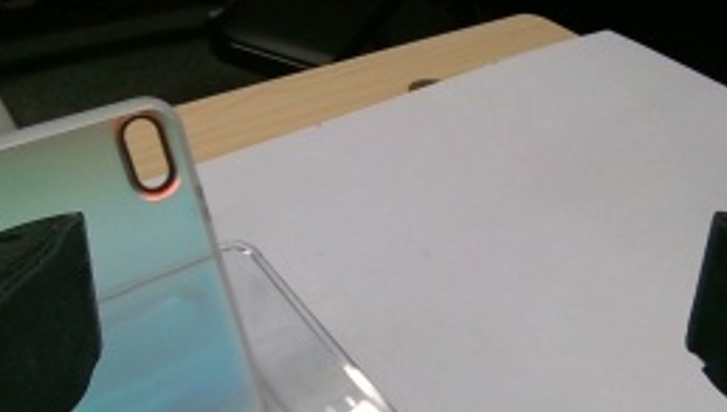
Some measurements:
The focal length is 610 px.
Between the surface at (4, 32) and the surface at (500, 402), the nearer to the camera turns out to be the surface at (500, 402).
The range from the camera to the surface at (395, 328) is 32.4 centimeters.
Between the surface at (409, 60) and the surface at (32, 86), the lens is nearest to the surface at (409, 60).
